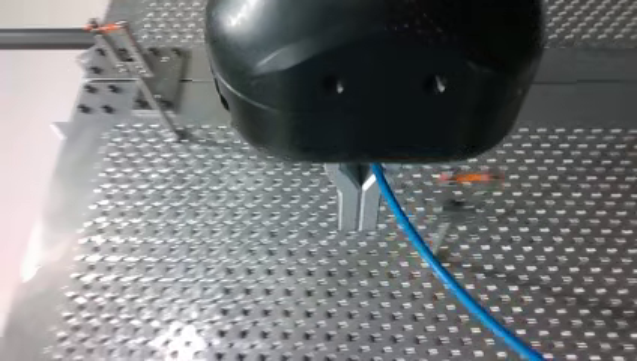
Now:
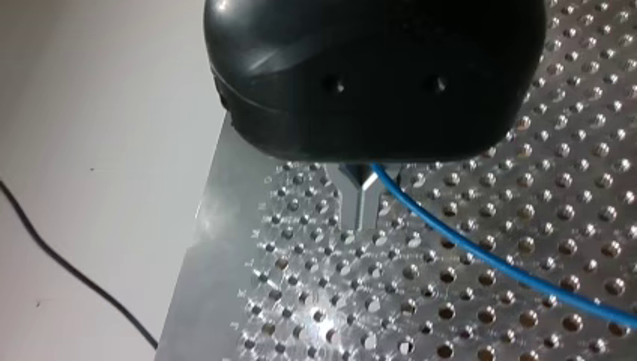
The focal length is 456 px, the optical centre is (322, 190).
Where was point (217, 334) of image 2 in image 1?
out of view
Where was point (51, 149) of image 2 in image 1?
out of view
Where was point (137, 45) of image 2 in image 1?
out of view
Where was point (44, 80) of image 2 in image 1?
out of view
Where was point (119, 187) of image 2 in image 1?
out of view
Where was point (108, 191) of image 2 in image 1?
out of view
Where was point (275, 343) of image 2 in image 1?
out of view
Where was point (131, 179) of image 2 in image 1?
out of view
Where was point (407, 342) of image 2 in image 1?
out of view
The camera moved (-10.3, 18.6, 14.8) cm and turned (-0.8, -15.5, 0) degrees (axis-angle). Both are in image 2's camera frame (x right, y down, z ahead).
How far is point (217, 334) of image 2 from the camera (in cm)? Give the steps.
Match in image 1: out of view, so can't triangulate
Depth by eye ~ 27.6 cm
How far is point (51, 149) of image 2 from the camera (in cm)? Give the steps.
Match in image 1: out of view, so can't triangulate
Depth by eye ~ 133.8 cm
